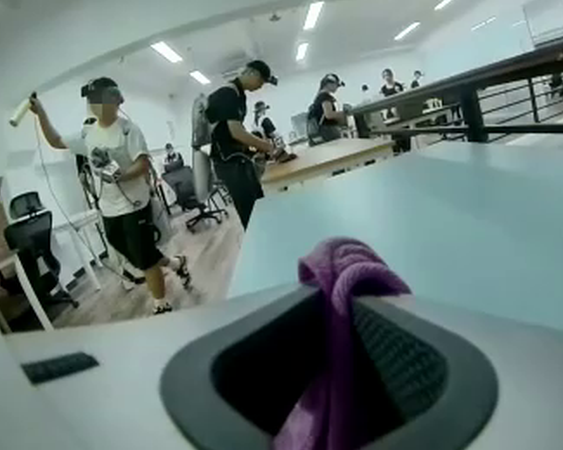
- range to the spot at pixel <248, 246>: 60.1 centimetres
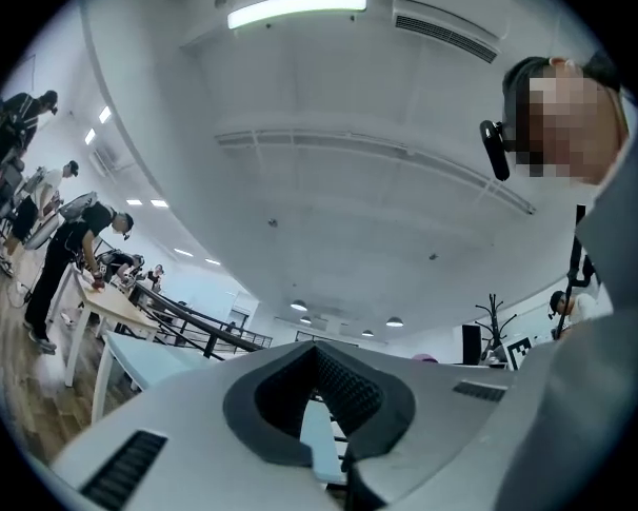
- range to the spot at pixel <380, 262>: 374.9 centimetres
